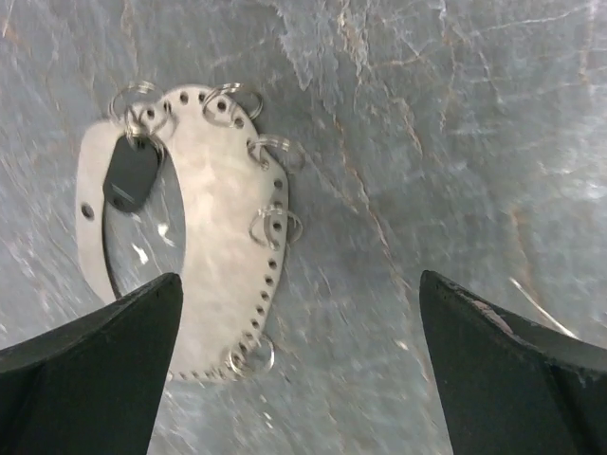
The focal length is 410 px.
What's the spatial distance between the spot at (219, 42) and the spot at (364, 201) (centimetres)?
8.2 cm.
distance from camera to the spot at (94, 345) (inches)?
3.4 in.
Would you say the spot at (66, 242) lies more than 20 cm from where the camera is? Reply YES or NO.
YES.
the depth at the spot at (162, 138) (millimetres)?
181 mm.
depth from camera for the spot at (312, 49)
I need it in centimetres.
14.3 cm.
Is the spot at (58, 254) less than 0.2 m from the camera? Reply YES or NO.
NO.
